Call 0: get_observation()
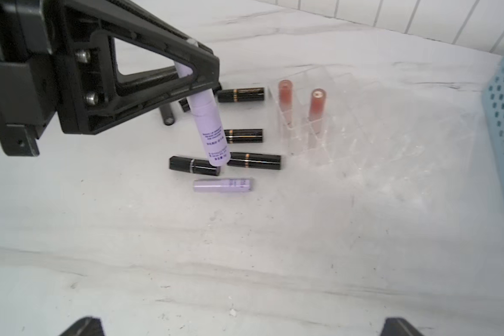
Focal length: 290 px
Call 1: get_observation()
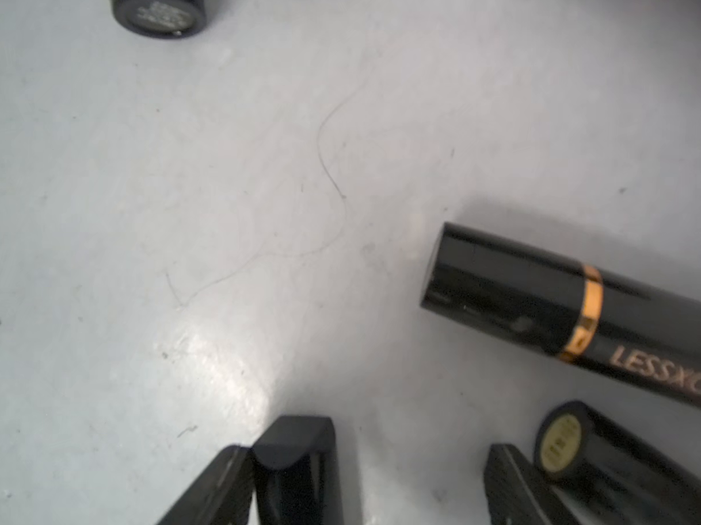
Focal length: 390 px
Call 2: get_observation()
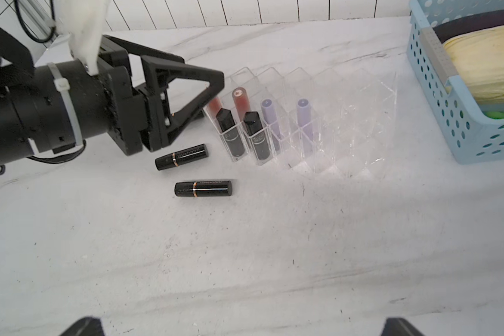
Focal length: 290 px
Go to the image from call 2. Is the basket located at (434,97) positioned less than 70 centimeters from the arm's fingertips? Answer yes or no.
Yes

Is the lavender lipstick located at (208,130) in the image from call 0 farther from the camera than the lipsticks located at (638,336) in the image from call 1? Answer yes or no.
Yes

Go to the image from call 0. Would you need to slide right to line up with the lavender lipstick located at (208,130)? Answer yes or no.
No

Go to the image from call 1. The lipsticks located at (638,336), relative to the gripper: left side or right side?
right

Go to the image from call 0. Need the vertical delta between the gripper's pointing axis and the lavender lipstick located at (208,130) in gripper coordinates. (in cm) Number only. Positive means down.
-1.1

